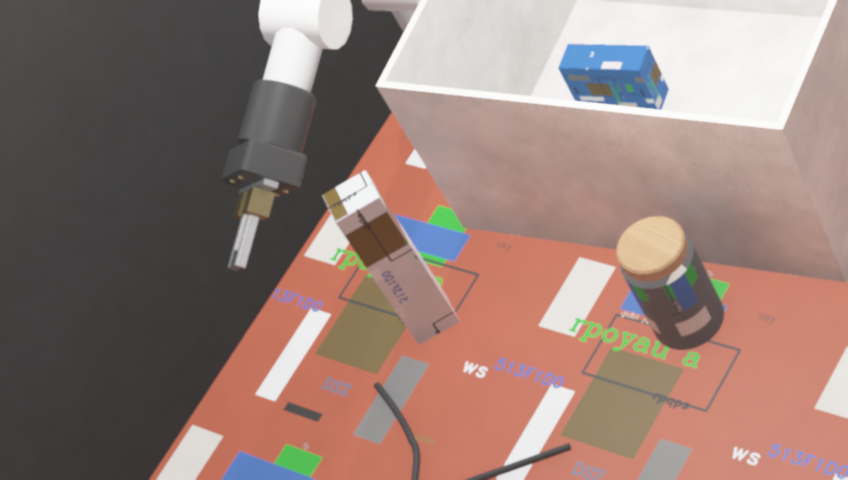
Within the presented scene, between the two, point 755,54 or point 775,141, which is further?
point 755,54

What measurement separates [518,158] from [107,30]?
55.2cm

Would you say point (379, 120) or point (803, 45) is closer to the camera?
point (803, 45)

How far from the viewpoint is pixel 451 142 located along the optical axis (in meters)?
2.06

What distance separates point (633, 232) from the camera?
1944 mm

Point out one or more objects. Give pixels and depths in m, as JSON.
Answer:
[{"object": "box", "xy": [390, 257], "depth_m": 2.032}]

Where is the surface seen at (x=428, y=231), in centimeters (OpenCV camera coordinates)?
(0.4, -0.8, 220.7)

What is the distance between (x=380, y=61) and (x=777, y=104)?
732 millimetres

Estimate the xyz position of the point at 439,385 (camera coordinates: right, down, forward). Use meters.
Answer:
(0.014, 0.136, 2.086)

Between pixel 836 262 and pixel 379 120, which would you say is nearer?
pixel 836 262

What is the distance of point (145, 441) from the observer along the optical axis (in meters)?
2.56

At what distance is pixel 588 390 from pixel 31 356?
0.67 m

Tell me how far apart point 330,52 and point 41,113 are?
0.46 meters

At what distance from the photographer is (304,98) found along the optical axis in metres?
2.00

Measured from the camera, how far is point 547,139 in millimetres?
1987

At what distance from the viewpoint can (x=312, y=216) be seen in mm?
2704

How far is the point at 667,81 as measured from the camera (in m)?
2.20

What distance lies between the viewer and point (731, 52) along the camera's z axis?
2191mm
